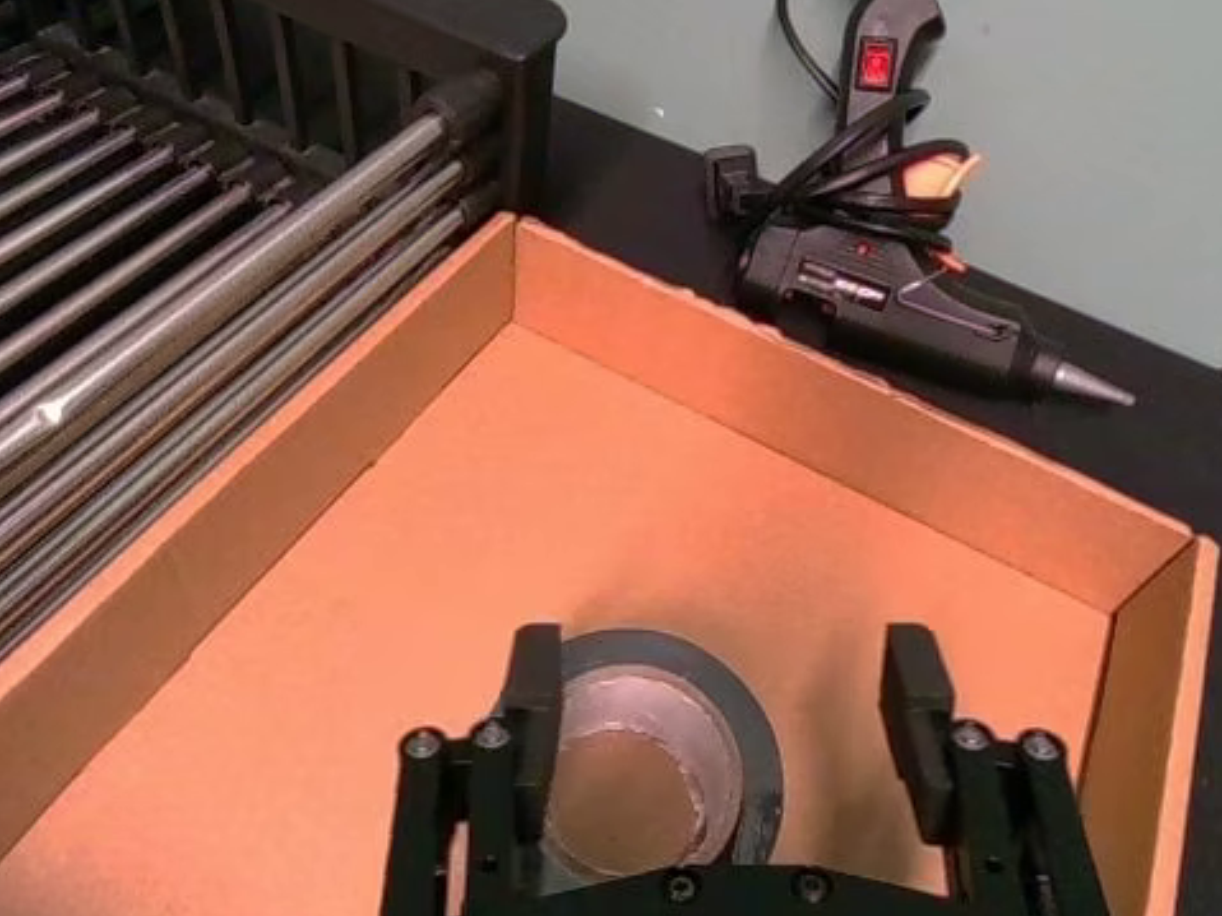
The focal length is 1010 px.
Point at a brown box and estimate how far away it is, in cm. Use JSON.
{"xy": [557, 440], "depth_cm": 27.6}
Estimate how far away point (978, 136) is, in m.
0.32
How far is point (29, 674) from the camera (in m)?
0.17
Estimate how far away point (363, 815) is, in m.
0.20
